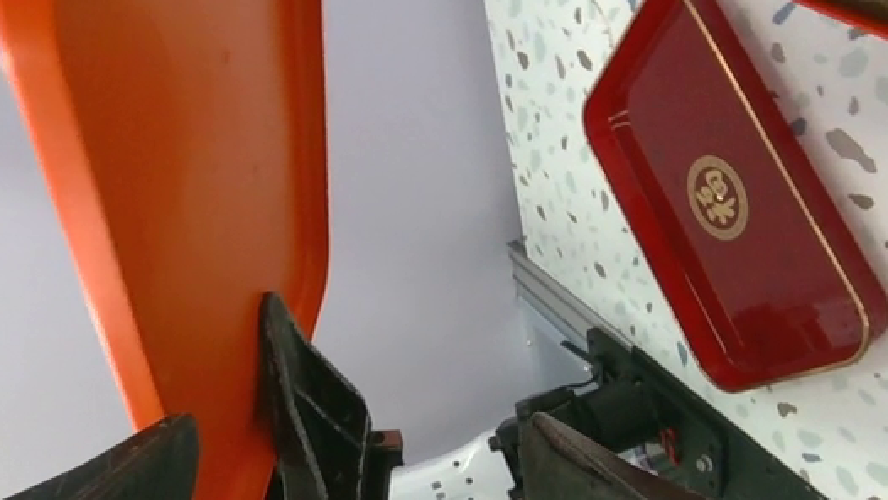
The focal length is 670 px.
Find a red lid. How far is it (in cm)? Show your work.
Location: (728, 206)
Edge pixels: (624, 35), (815, 369)
Apparent size = sqrt((815 - 624)**2 + (369 - 35)**2) = 385 px
Actual size ~ 24.1 cm
Depth = focal length * actual size / apparent size = 670 * 24.1 / 385 = 41.9 cm
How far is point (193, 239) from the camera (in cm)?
17.8
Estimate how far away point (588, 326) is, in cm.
69.5
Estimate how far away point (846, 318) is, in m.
0.355
